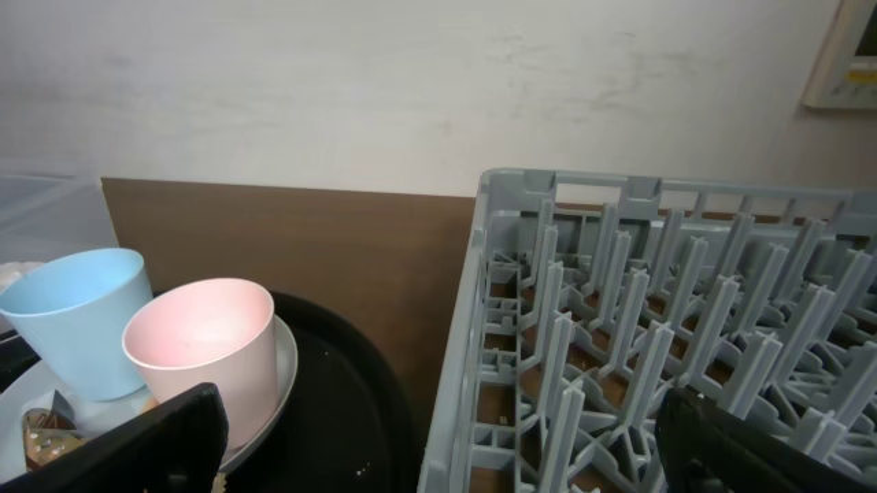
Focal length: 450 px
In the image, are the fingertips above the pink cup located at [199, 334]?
no
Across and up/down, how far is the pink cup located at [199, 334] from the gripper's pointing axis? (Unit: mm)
left by 147 mm; down by 94 mm
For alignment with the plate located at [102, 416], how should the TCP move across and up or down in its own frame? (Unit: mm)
left by 221 mm; down by 153 mm
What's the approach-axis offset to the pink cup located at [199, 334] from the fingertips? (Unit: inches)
about 6 in
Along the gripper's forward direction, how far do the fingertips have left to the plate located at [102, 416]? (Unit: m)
about 0.14 m
